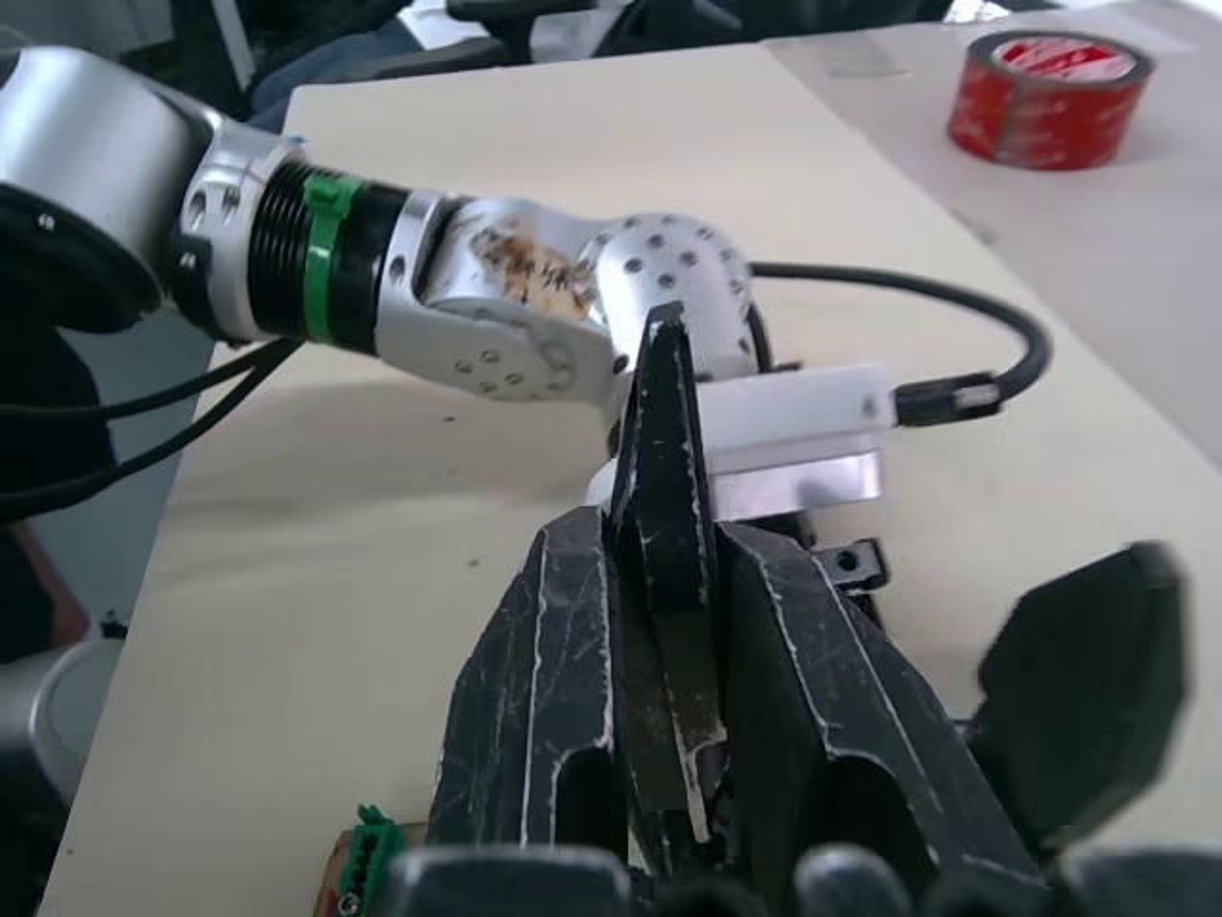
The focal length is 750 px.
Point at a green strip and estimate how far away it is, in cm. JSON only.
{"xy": [329, 195], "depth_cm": 22.4}
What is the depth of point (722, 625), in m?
0.082
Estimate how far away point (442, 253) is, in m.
0.227
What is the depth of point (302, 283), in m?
0.225
